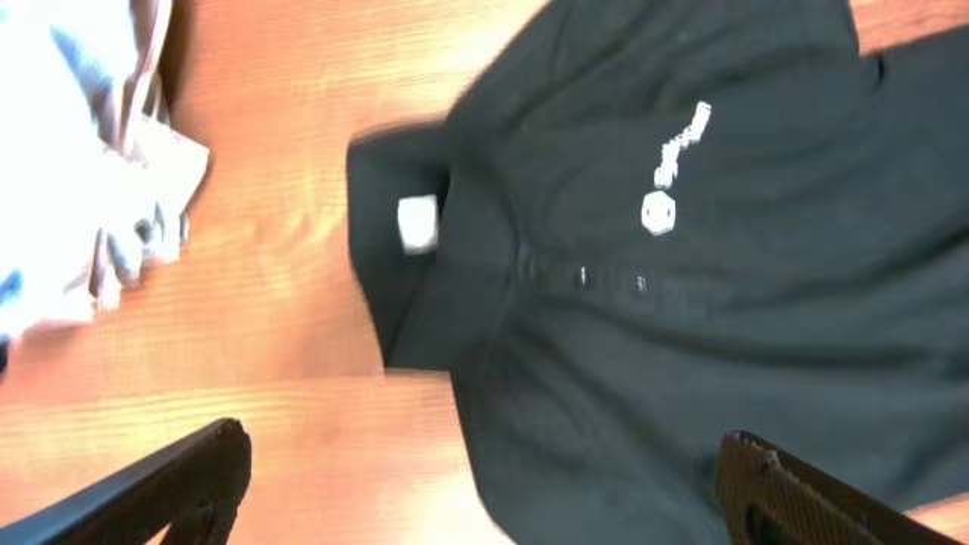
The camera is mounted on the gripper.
Sideways move to line up with the white tag at pixel [415, 206], please.
[A] right: 0.05 meters
[B] left: 0.05 meters

[B] left: 0.05 meters

Sideways move to line up with the black polo shirt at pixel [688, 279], please.
[A] left: 0.15 meters
[B] right: 0.15 meters

[B] right: 0.15 meters

How far ahead of the fingertips, along the gripper's axis, is the black polo shirt?
[A] 0.47 meters
[B] 0.25 meters

[B] 0.25 meters

